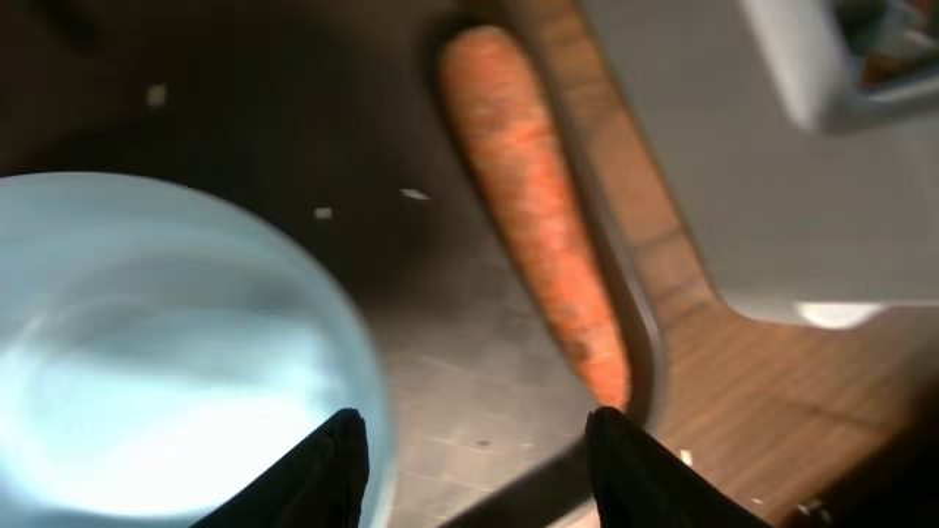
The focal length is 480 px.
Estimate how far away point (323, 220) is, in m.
0.147
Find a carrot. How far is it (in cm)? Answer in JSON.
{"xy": [490, 87], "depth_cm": 13.0}
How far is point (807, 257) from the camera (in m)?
0.136
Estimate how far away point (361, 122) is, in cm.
14.8
